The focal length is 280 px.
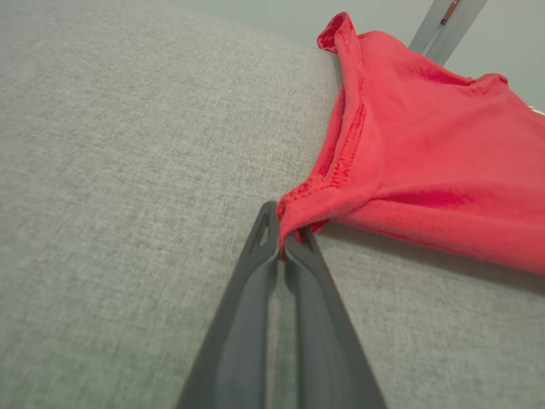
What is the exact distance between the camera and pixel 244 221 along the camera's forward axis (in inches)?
4.26

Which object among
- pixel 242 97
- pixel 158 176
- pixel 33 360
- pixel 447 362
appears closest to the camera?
pixel 33 360

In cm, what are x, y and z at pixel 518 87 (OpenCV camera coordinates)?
(47.7, -22.7, 51.3)

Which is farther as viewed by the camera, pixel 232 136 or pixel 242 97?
pixel 242 97

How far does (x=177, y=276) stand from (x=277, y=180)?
0.191ft

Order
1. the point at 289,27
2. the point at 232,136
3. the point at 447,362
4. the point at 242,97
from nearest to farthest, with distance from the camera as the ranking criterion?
the point at 447,362 < the point at 232,136 < the point at 242,97 < the point at 289,27

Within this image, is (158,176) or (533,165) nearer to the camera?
(158,176)

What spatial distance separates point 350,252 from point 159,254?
0.232ft

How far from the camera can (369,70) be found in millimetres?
199

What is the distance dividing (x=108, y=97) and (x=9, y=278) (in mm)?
95

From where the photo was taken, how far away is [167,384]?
75mm

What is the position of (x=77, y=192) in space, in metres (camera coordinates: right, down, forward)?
(-0.073, -0.004, 0.103)

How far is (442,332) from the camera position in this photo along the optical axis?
0.10 m

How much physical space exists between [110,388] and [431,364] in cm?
9.7

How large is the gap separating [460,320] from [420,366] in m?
0.03

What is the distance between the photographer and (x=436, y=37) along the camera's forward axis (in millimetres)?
484

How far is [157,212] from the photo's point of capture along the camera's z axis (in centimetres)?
10.4

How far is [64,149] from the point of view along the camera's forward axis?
0.11m

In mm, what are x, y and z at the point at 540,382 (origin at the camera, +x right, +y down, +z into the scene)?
(96, 63, 94)

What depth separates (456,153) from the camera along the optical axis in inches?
5.67

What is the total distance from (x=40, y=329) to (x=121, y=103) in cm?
10.5

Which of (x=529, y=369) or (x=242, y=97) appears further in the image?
(x=242, y=97)

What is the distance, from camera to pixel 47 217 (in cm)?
9.5
